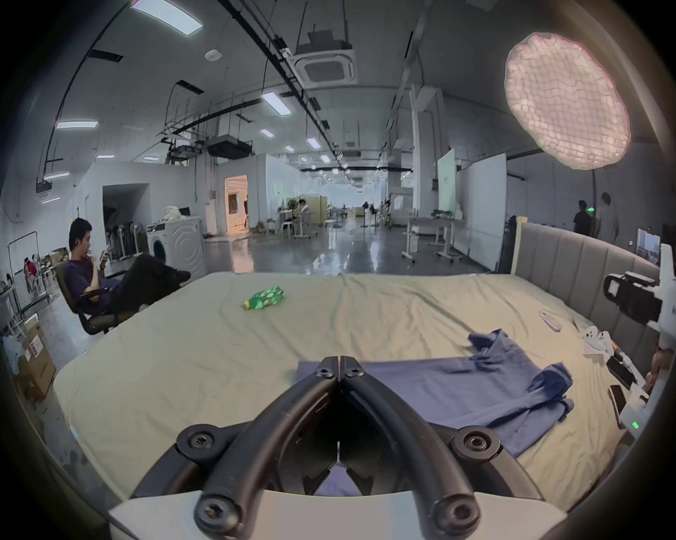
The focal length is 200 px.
(1) Depth to the spot at (216, 135), please.
Solution: 530 cm
(2) Depth to the spot at (483, 211), please.
Solution: 263 cm
(3) Depth to the spot at (301, 352), please.
Solution: 48 cm
(4) Depth to the spot at (460, 208), please.
Solution: 349 cm
(5) Depth to the spot at (290, 156), please.
Solution: 697 cm
(6) Depth to the spot at (169, 210), please.
Solution: 198 cm
